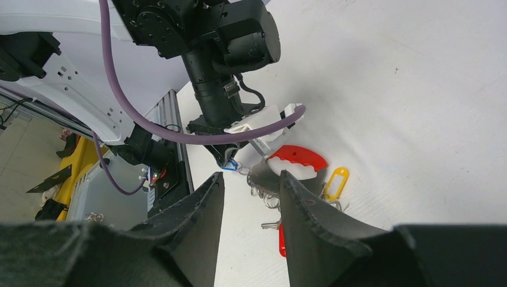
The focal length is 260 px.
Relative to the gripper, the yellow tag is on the right.
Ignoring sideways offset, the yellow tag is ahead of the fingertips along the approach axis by 9.5 cm.
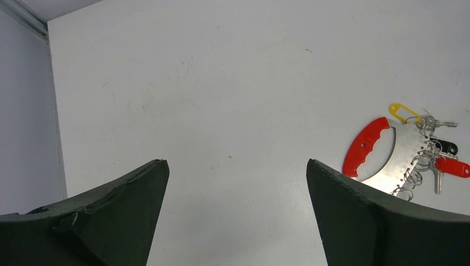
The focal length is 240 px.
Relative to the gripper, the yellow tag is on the right.
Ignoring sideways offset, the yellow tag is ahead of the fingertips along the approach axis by 19.6 cm.
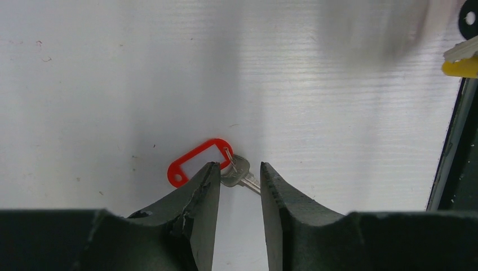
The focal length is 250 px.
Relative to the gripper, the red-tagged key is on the left.
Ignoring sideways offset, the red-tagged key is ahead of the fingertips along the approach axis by 1.8 cm.
